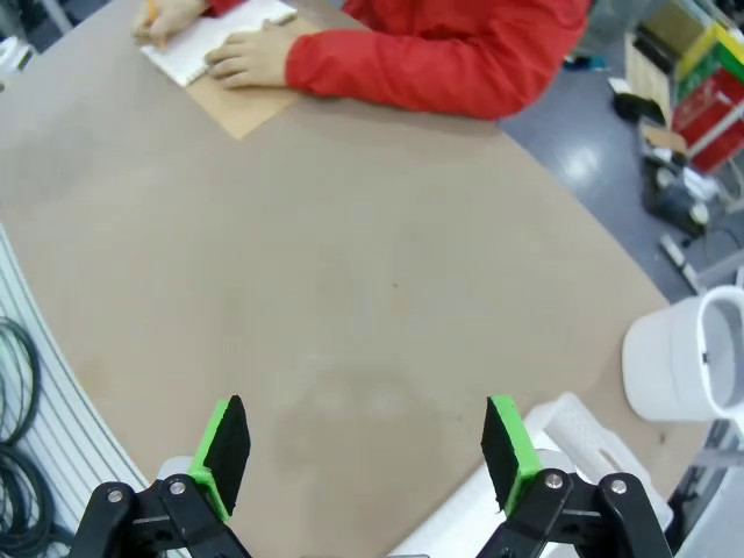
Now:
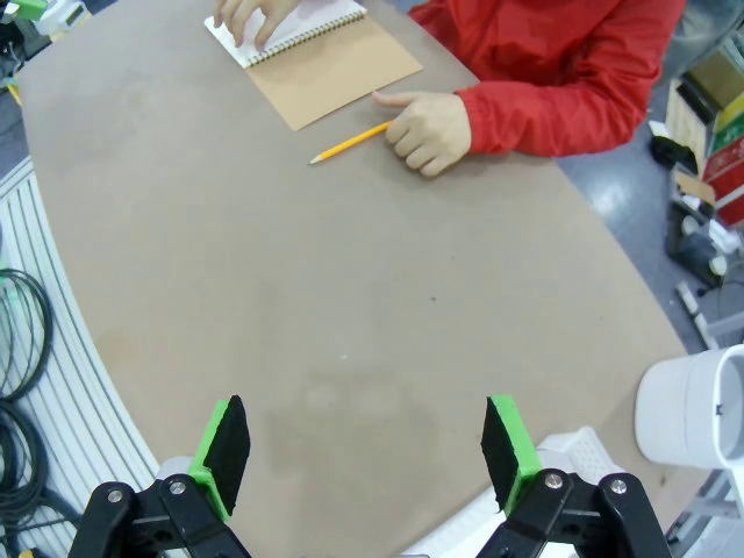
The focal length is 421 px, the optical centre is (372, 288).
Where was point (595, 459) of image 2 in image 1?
[583, 426]
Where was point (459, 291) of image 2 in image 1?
[421, 273]
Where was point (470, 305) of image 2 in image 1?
[434, 286]
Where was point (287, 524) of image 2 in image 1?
[282, 529]
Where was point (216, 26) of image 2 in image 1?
[154, 51]
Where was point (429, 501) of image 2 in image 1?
[420, 488]
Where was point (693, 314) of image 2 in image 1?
[680, 266]
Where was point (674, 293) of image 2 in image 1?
[658, 247]
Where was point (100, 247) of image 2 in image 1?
[68, 281]
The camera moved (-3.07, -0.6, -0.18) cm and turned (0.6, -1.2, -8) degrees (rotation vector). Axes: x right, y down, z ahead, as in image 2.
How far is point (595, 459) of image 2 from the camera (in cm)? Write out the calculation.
Match in image 1: (583, 426)
Lens distortion: too large to triangulate
Depth: about 34.6 cm
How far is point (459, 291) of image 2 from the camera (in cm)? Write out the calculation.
Match in image 1: (421, 273)
Lens distortion: small
Corrected for the turn = (421, 273) rotated by (-0.6, 1.2, 8) degrees = (431, 285)
Parallax in x = 431 - 459 = -28 px
Pixels from centre = 431 - 372 = 59 px
Depth = (focal length * move right - pixels from centre * move ahead) / parallax = (421 * (-3.07) - 59 * (-0.18)) / (-28) = (-1292.47 - (-10.62)) / (-28) = -1281.85 / (-28) = 45.8 cm
